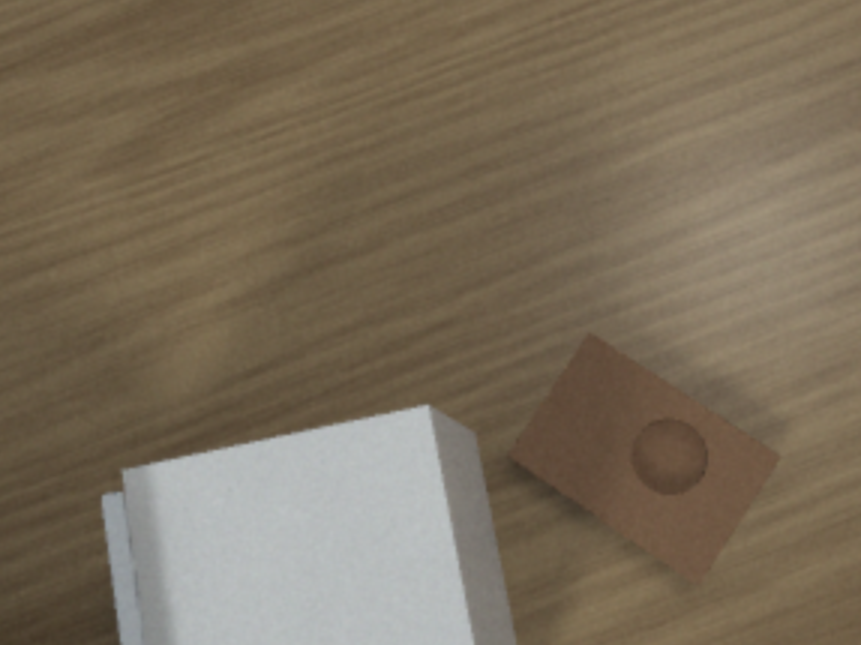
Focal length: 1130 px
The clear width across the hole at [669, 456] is 2.4 cm.
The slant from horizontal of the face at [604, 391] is 0 degrees.
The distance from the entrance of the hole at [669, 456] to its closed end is 0.6 cm.
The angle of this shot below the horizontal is 77 degrees.
